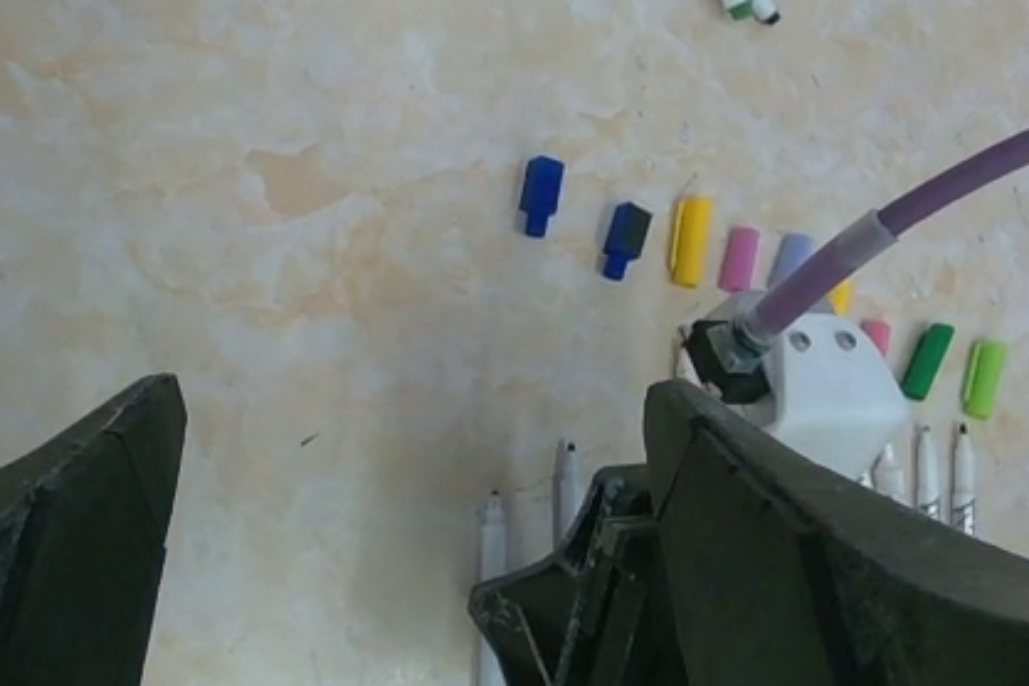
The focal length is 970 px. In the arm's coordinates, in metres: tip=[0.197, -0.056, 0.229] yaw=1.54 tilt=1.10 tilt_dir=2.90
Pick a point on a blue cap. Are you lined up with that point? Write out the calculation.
Blue cap: pixel (544, 173)
Spot straight below the gripper: (204, 441)
Error right in the image ≈ 0.136 m
Error up in the image ≈ 0.111 m
Image right, in the arm's axes = (cos(yaw), sin(yaw)) = (cos(1.54), sin(1.54)) = (0.031, 1.000)
Image up, in the arm's axes = (-sin(yaw), cos(yaw)) = (-1.000, 0.031)
Move = error right * image right + error up * image up = 0.136 * (0.031, 1.000) + 0.111 * (-1.000, 0.031) = (-0.107, 0.139) m
Target = tip + move = (0.197, -0.056) + (-0.107, 0.139) = (0.090, 0.083) m
Length of the move = sqrt((-0.107)^2 + 0.139^2) = 0.175 m
Lined up (within 0.02 m)? 0.175 >= 0.02, so no
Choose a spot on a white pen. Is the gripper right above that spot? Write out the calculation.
White pen: pixel (961, 445)
Spot straight below the gripper: (204, 441)
Error right in the image ≈ 0.378 m
Error up in the image ≈ -0.001 m
Image right, in the arm's axes = (cos(yaw), sin(yaw)) = (cos(1.54), sin(1.54)) = (0.031, 1.000)
Image up, in the arm's axes = (-sin(yaw), cos(yaw)) = (-1.000, 0.031)
Move = error right * image right + error up * image up = 0.378 * (0.031, 1.000) + (-0.001) * (-1.000, 0.031) = (0.013, 0.378) m
Target = tip + move = (0.197, -0.056) + (0.013, 0.378) = (0.210, 0.322) m
Length of the move = sqrt(0.013^2 + 0.378^2) = 0.378 m
Lined up (within 0.02 m)? 0.378 >= 0.02, so no
